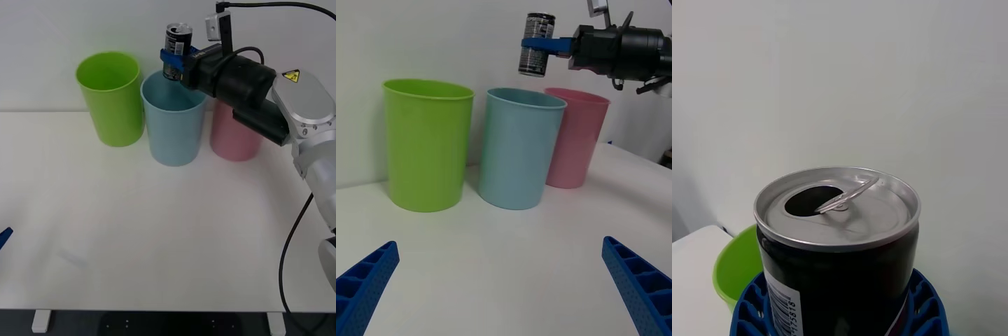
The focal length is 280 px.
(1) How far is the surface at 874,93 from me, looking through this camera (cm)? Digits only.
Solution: 24.8
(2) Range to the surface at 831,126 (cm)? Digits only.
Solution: 30.3
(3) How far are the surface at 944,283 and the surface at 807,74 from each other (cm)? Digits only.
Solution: 26.3
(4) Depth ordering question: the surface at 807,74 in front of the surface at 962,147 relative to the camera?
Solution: No
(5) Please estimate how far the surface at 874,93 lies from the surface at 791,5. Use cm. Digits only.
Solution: 12.5
